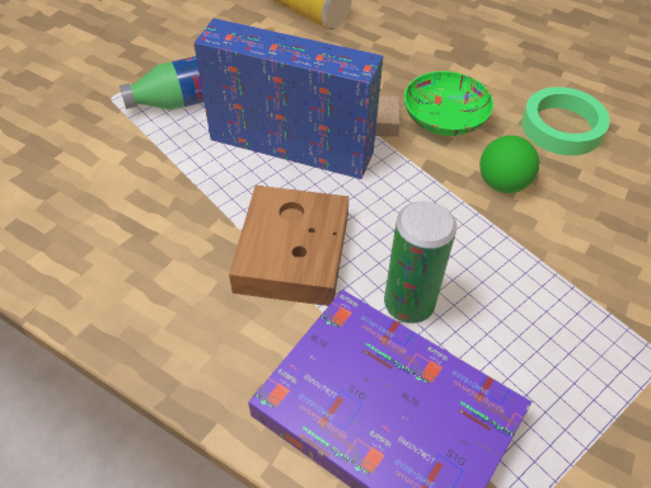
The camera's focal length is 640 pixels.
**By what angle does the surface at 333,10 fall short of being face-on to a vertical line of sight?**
89°

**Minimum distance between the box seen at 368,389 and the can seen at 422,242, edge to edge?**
1.7 cm

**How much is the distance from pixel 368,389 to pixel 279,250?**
17.4 cm

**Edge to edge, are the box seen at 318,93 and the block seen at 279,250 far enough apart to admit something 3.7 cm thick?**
Yes

